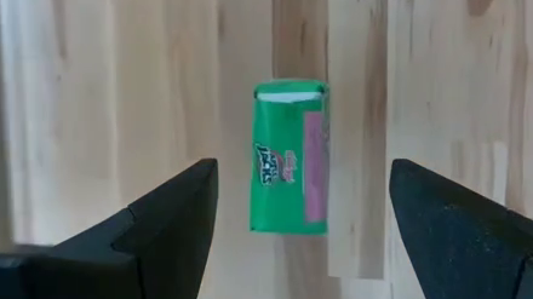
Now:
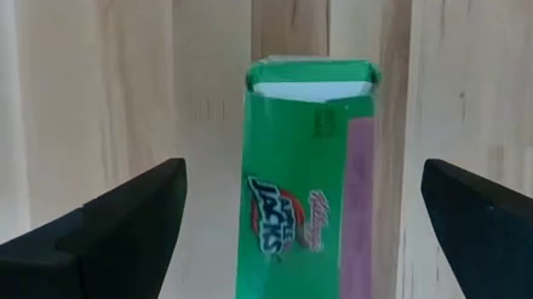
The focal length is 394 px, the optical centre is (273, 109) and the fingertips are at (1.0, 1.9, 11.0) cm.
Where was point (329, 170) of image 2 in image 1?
[295, 138]
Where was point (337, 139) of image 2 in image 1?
[298, 122]
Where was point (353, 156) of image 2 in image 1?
[309, 131]
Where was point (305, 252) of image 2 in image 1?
[284, 183]
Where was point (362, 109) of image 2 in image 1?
[313, 106]
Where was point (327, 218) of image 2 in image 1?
[295, 165]
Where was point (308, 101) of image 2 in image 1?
[283, 102]
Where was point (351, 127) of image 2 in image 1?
[307, 116]
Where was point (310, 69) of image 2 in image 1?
[288, 85]
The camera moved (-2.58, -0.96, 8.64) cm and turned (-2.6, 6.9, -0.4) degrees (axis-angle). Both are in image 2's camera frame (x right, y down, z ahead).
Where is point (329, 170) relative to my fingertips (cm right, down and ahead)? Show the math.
Match in image 1: (295, 138)
Lens distortion: small
With the camera's turn undone = (295, 138) rotated by (2.6, -6.9, 0.4) degrees = (247, 120)
Shift in x = 247 - 329 = -82 px
Pixels from centre = 247 - 273 = -26 px
Depth = (focal length · move right - pixels from centre · move ahead) / shift = (394 · (-2.58) - (-26) · 8.64) / (-82) = (-1016.52 - (-224.64)) / (-82) = -791.88 / (-82) = 9.7 cm
Right of the camera = (x - centre x) · depth / focal length = (329 - 273) · 9.7 / 394 = 1.4 cm
Down from the camera = (y - centre y) · depth / focal length = (170 - 109) · 9.7 / 394 = 1.5 cm
Offset = (right, down, depth) - fingertips = (1.4, 1.5, 9.7) - (1.0, 1.9, 11.0) = (0.4, -0.4, -1.3) cm
Between the fingers? yes
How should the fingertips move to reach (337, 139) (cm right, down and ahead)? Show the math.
Match in image 1: (298, 122)
Lens distortion: small
With the camera's turn undone = (298, 122) rotated by (2.6, -6.9, 0.4) degrees = (250, 104)
Shift in x = 250 - 337 = -87 px
Pixels from centre = 250 - 273 = -23 px
Depth = (focal length · move right - pixels from centre · move ahead) / shift = (394 · (-2.58) - (-23) · 8.64) / (-87) = (-1016.52 - (-198.72)) / (-87) = -817.8 / (-87) = 9.4 cm
Right of the camera = (x - centre x) · depth / focal length = (337 - 273) · 9.4 / 394 = 1.5 cm
Down from the camera = (y - centre y) · depth / focal length = (139 - 109) · 9.4 / 394 = 0.7 cm
Offset = (right, down, depth) - fingertips = (1.5, 0.7, 9.4) - (1.0, 1.9, 11.0) = (0.5, -1.2, -1.6) cm
Between the fingers? maybe
